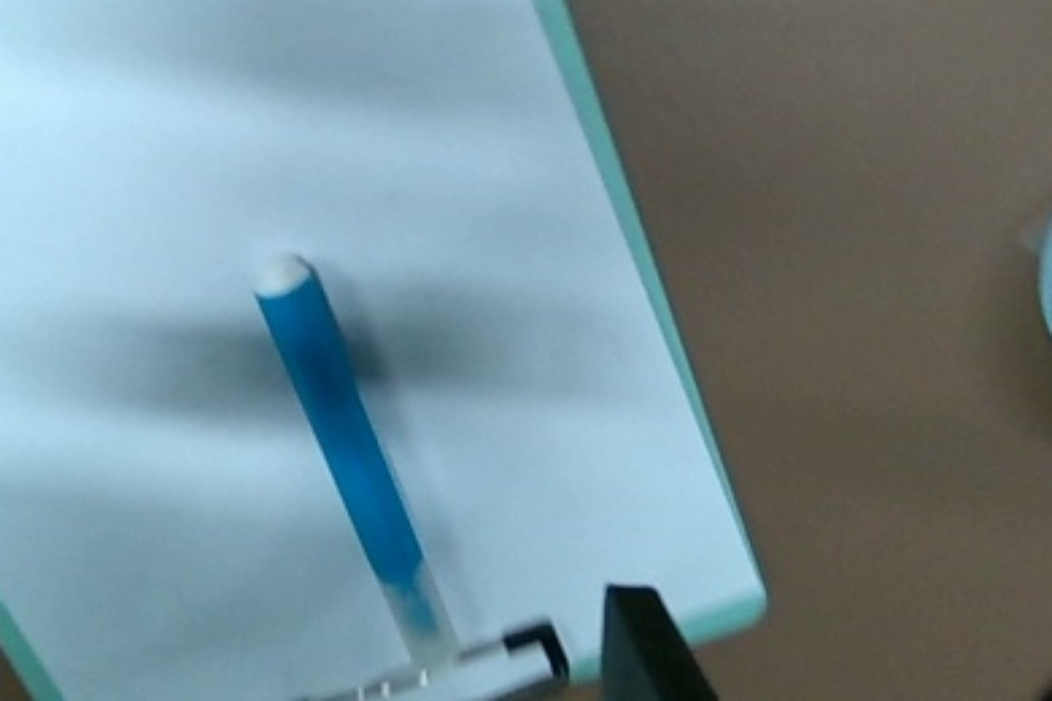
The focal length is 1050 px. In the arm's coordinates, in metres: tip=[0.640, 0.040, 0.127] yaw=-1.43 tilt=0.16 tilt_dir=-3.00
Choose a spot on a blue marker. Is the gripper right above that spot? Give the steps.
Blue marker: pixel (292, 295)
Spot straight below the gripper: (327, 338)
Offset right in the picture ≈ -0.008 m
Offset up in the picture ≈ 0.012 m
Picture right, in the arm's axes = (cos(yaw), sin(yaw)) = (cos(-1.43), sin(-1.43)) = (0.140, -0.990)
Picture up, in the arm's axes = (-sin(yaw), cos(yaw)) = (0.990, 0.140)
Move = offset right × picture right + offset up × picture up = -0.008 × (0.140, -0.990) + 0.012 × (0.990, 0.140) = (0.011, 0.010) m
New position = tip + move = (0.640, 0.040) + (0.011, 0.010) = (0.651, 0.050) m
Distance to move = √(0.011² + 0.010²) = 0.015 m
Lined up (within 0.02 m)? 0.015 < 0.02, so yes
